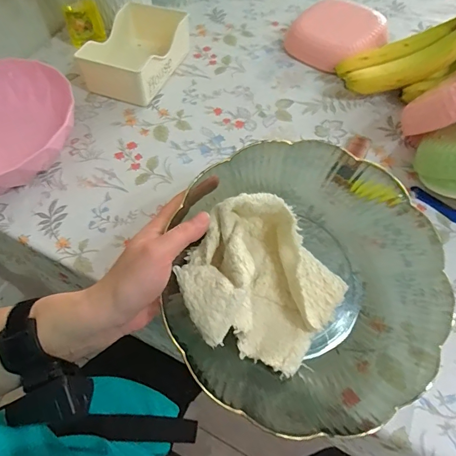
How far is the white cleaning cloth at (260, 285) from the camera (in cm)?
34.2
